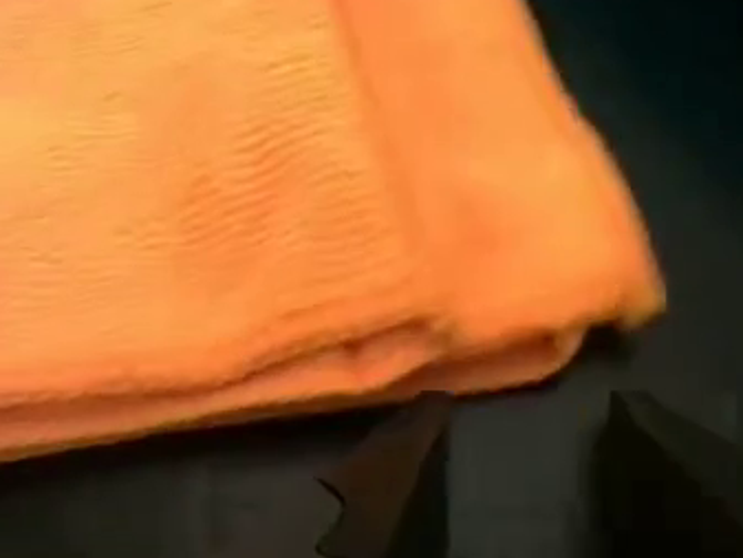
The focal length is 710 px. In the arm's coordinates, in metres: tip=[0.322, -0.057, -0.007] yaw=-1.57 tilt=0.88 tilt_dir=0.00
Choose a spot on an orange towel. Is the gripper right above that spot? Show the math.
Orange towel: pixel (181, 175)
Going straight down, the gripper lands at: (526, 422)
Offset right in the image ≈ -0.055 m
Offset up in the image ≈ 0.034 m
Image right, in the arm's axes = (cos(yaw), sin(yaw)) = (cos(-1.57), sin(-1.57)) = (0.001, -1.000)
Image up, in the arm's axes = (-sin(yaw), cos(yaw)) = (1.000, 0.001)
Move = offset right * image right + offset up * image up = -0.055 * (0.001, -1.000) + 0.034 * (1.000, 0.001) = (0.034, 0.055) m
New position = tip + move = (0.322, -0.057) + (0.034, 0.055) = (0.356, -0.002) m
Length of the move = sqrt(0.034^2 + 0.055^2) = 0.065 m
Lined up (within 0.02 m)? 0.065 >= 0.02, so no
